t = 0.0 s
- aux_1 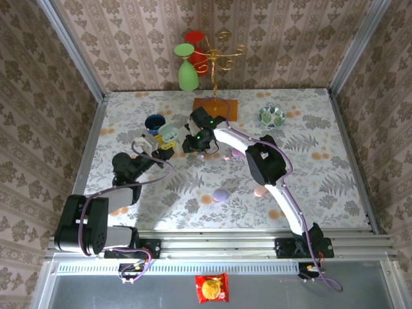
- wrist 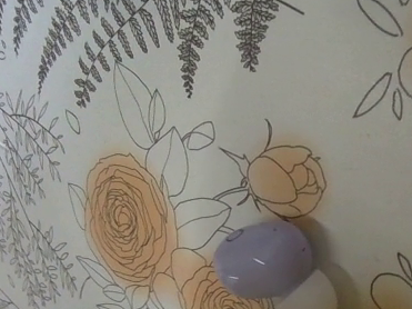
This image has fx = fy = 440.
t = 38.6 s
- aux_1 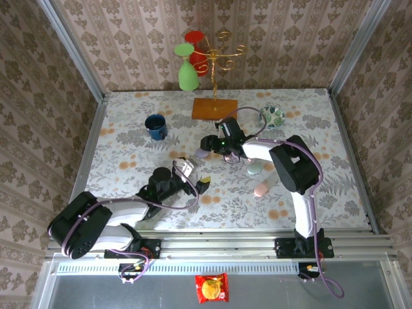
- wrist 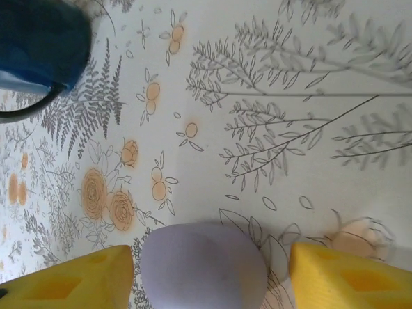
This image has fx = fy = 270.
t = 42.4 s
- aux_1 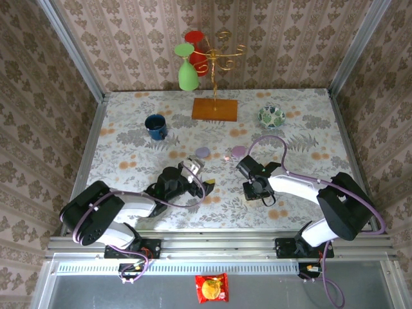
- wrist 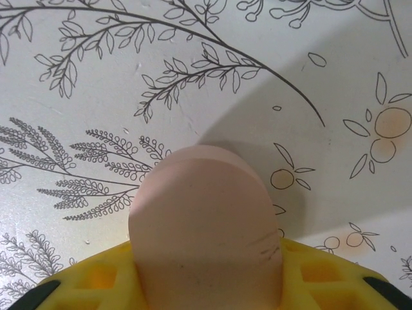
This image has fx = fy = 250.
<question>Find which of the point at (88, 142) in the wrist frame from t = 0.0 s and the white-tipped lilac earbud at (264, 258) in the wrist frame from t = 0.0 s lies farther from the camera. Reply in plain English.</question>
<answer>The point at (88, 142) in the wrist frame from t = 0.0 s, by depth.</answer>
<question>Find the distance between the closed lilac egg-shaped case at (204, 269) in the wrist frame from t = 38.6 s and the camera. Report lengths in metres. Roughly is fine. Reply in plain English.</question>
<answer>I'd say 0.10 metres.</answer>
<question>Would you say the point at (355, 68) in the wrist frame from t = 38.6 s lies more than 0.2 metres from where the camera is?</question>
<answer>No</answer>
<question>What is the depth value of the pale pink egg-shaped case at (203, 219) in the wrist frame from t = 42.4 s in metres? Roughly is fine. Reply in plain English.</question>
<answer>0.07 metres from the camera.</answer>
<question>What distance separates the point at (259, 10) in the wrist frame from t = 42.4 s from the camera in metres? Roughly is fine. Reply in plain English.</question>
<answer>0.08 metres, roughly.</answer>
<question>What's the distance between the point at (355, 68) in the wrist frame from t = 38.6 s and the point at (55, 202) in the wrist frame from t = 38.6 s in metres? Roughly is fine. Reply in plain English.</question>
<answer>Looks like 0.27 metres.</answer>
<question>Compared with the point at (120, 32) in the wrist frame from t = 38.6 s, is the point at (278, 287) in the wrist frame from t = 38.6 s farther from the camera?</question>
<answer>No</answer>
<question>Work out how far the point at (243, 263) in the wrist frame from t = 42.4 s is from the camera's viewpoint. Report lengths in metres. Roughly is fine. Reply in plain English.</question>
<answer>That's 0.07 metres.</answer>
